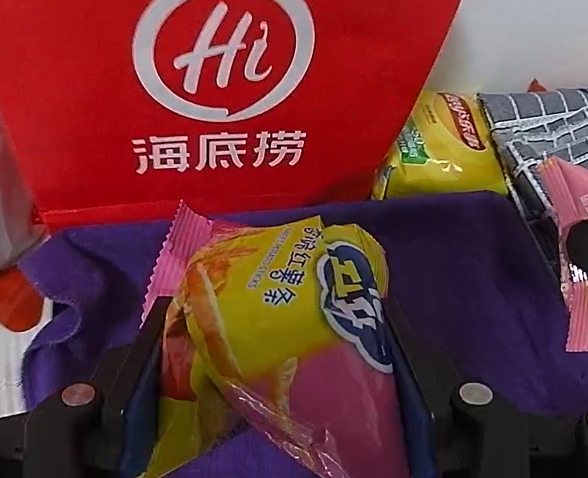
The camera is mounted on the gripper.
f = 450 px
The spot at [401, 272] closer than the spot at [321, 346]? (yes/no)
No
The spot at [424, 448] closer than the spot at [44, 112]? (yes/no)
Yes
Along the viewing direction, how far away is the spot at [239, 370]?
Approx. 8.7 cm
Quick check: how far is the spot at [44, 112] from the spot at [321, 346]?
Approx. 17.6 cm
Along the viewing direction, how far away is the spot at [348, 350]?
Approx. 8.9 cm
